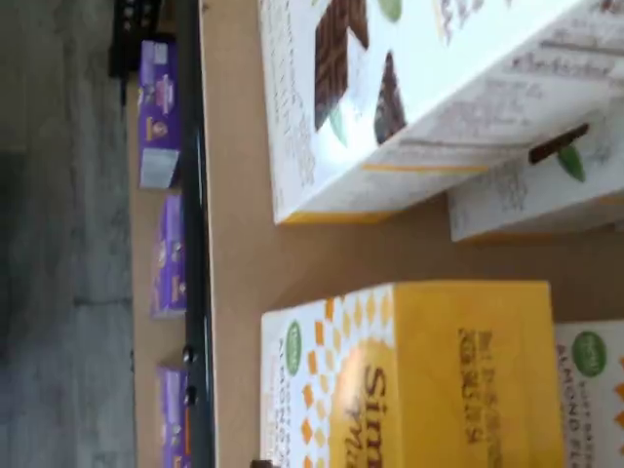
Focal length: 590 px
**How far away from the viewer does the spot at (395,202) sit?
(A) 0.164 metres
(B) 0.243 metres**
B

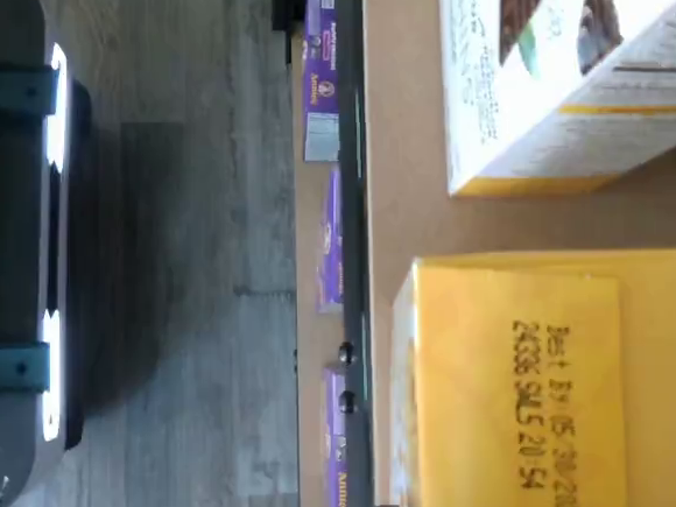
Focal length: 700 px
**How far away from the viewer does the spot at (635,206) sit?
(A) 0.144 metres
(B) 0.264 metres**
B

